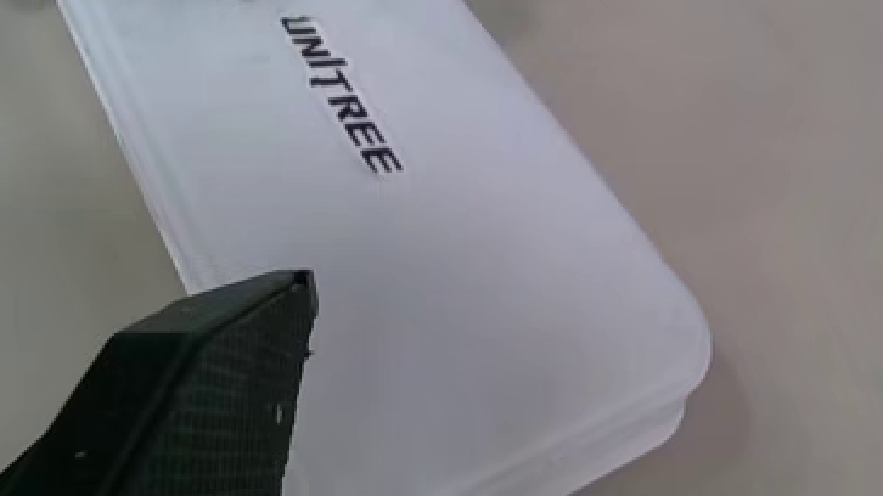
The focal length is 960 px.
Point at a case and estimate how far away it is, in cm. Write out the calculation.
Location: (412, 241)
Endpoints: (174, 261), (533, 93)
Apparent span = √((533 − 174)² + (261 − 93)²) = 396 px
Physical span ≈ 8.1 cm
Distance = focal length × physical span ÷ apparent span = 960 × 8.1 ÷ 396 = 19.6 cm
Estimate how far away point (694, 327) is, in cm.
17.9
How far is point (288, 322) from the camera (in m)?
0.094
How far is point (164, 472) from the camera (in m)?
0.066
